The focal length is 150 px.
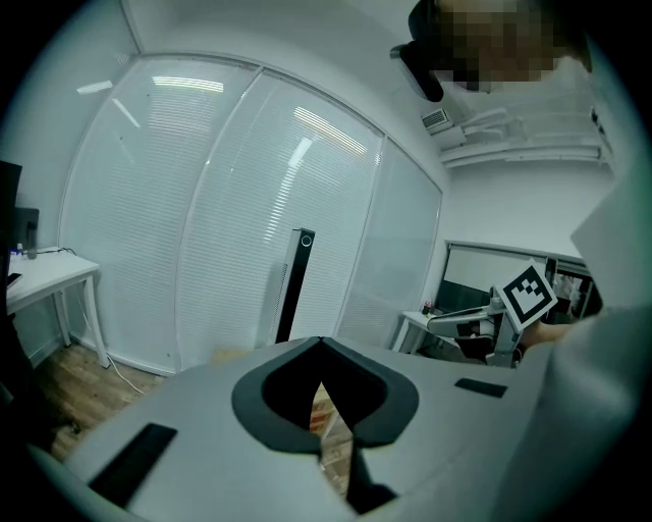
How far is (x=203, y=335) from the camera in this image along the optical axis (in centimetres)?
77.9

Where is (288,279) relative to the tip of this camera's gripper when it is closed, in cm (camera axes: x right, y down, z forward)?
(-16.0, 2.7, 55.8)

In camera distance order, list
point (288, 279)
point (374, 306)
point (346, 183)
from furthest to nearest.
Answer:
1. point (374, 306)
2. point (346, 183)
3. point (288, 279)

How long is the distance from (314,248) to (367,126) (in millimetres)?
1178

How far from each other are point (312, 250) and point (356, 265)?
389 mm

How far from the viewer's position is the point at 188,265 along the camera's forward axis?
70.6 cm

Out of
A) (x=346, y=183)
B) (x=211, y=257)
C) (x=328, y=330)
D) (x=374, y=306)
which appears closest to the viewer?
(x=211, y=257)

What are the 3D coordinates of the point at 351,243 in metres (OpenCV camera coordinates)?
(0.220, -0.142, 1.155)

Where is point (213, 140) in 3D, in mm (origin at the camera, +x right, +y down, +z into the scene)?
(-637, -708, 636)

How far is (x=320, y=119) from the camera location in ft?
2.90

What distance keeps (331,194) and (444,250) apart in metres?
1.86

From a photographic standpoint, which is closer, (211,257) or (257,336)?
(211,257)

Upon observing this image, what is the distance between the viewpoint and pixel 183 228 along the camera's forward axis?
2.180 feet

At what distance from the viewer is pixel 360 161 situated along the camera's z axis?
1080 millimetres

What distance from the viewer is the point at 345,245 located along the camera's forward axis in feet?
3.72

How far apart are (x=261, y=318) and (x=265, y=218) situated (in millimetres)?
639

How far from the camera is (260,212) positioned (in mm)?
843

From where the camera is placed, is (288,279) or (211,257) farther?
(211,257)

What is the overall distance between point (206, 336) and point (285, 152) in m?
1.29

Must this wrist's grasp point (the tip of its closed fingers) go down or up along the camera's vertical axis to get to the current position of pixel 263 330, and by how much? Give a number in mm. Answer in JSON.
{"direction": "down", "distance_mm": 416}

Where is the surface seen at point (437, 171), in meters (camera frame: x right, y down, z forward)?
(1.510, -1.190, 1.576)

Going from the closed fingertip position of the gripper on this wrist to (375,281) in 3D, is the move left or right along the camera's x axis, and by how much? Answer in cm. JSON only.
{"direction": "right", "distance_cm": 45.9}

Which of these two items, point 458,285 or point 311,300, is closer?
point 311,300

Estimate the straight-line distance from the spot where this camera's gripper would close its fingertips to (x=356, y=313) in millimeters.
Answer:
1273

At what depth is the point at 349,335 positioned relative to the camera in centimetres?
130.3

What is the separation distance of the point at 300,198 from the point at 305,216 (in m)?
0.12

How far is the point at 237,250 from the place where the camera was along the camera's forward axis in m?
0.82
